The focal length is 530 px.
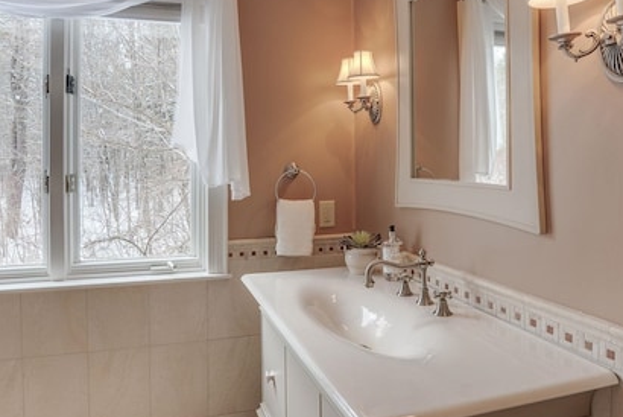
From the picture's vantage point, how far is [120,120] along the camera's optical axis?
87.7 inches

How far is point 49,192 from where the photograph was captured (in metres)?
2.16

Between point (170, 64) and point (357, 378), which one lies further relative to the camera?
point (170, 64)

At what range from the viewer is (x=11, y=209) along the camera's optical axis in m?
2.14

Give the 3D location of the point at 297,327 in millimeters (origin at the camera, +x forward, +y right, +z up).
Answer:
(1423, -37, -313)

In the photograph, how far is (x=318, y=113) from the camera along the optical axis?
2395mm

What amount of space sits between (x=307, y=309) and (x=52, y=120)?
1289 mm

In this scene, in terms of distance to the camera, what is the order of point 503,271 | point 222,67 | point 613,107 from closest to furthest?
point 613,107 < point 503,271 < point 222,67

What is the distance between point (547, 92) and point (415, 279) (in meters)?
0.83

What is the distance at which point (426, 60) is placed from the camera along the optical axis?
5.92 feet

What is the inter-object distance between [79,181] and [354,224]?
1.20m

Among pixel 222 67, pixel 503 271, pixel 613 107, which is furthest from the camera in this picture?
pixel 222 67

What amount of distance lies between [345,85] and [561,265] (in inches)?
56.3

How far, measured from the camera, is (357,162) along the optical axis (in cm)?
243

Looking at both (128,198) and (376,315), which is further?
(128,198)

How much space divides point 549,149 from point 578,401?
0.57m

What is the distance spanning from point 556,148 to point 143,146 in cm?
165

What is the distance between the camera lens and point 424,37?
5.91 feet

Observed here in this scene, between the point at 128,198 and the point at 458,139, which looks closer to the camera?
the point at 458,139

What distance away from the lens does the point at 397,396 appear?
39.8 inches

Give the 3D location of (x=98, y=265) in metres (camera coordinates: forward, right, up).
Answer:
(2.25, -0.89, -0.23)

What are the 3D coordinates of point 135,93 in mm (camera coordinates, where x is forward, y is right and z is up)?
(2238, -739, 487)

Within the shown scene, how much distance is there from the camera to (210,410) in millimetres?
2352
